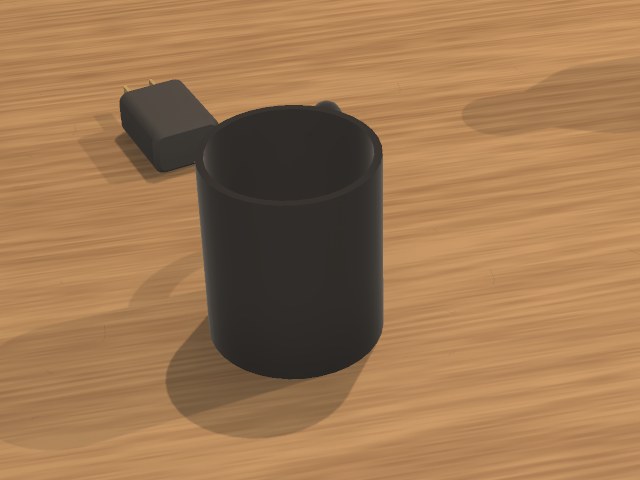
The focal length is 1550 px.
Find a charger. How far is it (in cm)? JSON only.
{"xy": [165, 123], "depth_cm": 68.0}
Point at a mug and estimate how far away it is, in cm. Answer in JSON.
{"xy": [295, 253], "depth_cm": 53.8}
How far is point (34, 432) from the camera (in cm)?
55.1
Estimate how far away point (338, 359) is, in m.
0.57
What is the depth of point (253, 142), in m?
0.58
